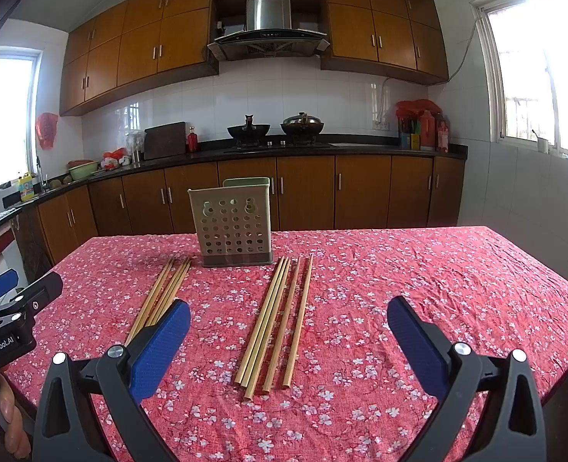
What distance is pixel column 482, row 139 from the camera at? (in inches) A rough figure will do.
approx. 49 inches
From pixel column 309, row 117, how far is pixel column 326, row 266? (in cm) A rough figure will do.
approx. 144 centimeters
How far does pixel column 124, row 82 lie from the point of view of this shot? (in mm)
approx. 1301 millimeters
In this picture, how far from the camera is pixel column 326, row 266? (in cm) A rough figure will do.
approx. 41 centimeters
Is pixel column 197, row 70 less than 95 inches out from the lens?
yes
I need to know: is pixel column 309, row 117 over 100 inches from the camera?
no
